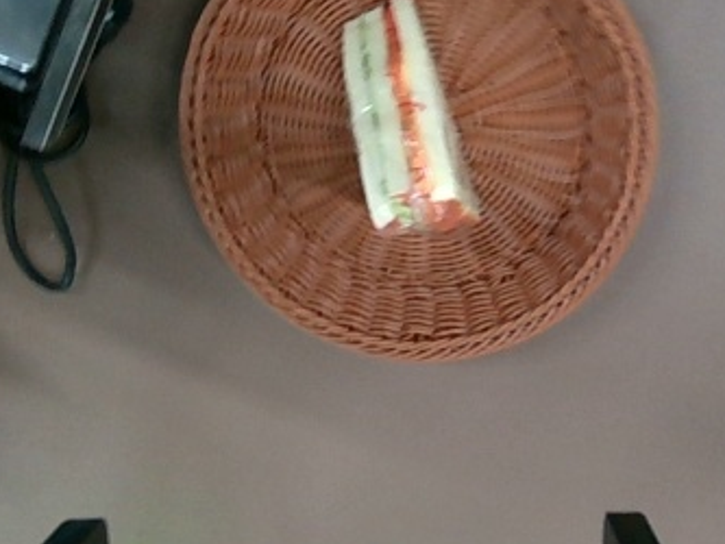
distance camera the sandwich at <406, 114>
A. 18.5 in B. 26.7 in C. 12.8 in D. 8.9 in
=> A.
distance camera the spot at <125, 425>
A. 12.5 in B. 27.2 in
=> B.
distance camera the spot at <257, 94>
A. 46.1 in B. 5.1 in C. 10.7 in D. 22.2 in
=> D.
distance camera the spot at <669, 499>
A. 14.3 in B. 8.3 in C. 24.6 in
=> C.
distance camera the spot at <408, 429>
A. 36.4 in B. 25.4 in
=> B.
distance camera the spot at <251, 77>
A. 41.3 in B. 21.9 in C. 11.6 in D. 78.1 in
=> B.
